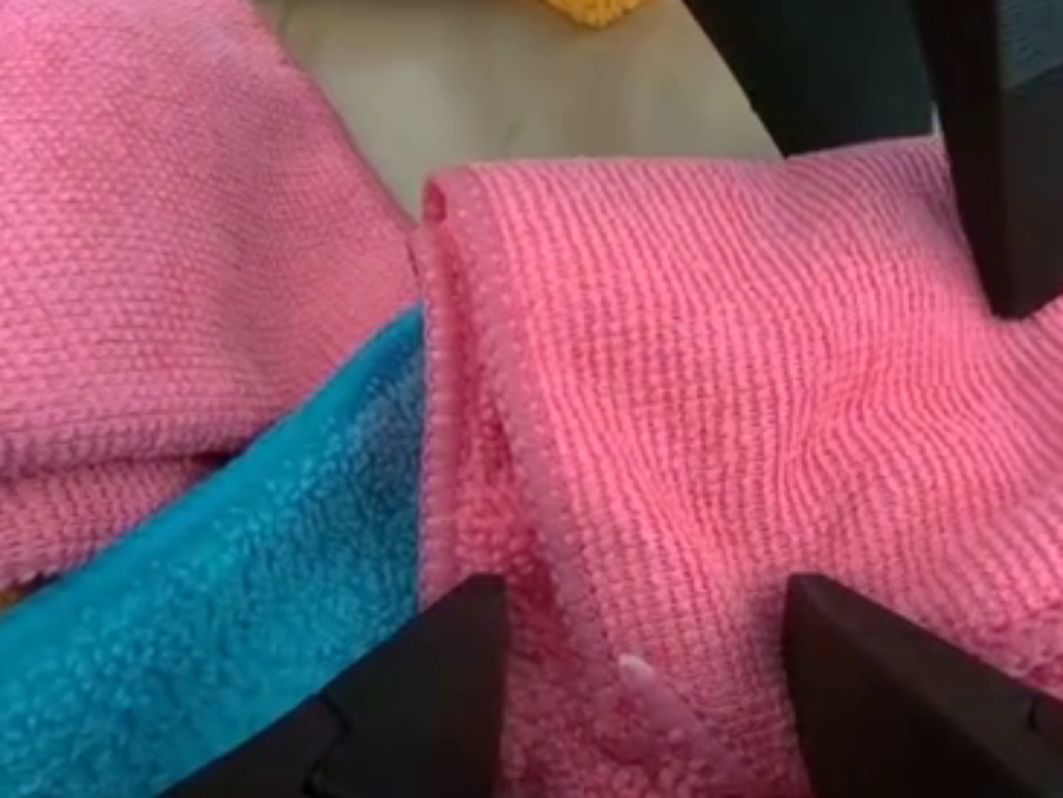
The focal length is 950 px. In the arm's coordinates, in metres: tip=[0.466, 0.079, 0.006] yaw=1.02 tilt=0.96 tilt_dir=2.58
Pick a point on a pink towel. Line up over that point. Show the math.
Pink towel: at (622, 645)
Where the gripper would land: (660, 612)
Error right in the picture ≈ -0.004 m
Error up in the picture ≈ -0.006 m
Picture right, in the arm's axes = (cos(yaw), sin(yaw)) = (cos(1.02), sin(1.02)) = (0.523, 0.852)
Picture up, in the arm's axes = (-sin(yaw), cos(yaw)) = (-0.852, 0.523)
Move = error right * picture right + error up * picture up = -0.004 * (0.523, 0.852) + (-0.006) * (-0.852, 0.523) = (0.003, -0.007) m
Target = tip + move = (0.466, 0.079) + (0.003, -0.007) = (0.469, 0.072) m
Length of the move = sqrt(0.003^2 + (-0.007)^2) = 0.008 m
Lined up before the move (within 0.02 m)? 0.008 < 0.02, so yes
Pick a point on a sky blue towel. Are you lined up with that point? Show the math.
Sky blue towel: at (201, 680)
Where the gripper would land: (660, 612)
Error right in the picture ≈ -0.048 m
Error up in the picture ≈ -0.011 m
Picture right, in the arm's axes = (cos(yaw), sin(yaw)) = (cos(1.02), sin(1.02)) = (0.523, 0.852)
Picture up, in the arm's axes = (-sin(yaw), cos(yaw)) = (-0.852, 0.523)
Move = error right * picture right + error up * picture up = -0.048 * (0.523, 0.852) + (-0.011) * (-0.852, 0.523) = (-0.016, -0.047) m
Target = tip + move = (0.466, 0.079) + (-0.016, -0.047) = (0.450, 0.032) m
Length of the move = sqrt((-0.016)^2 + (-0.047)^2) = 0.050 m
Lined up (within 0.02 m)? 0.050 >= 0.02, so no
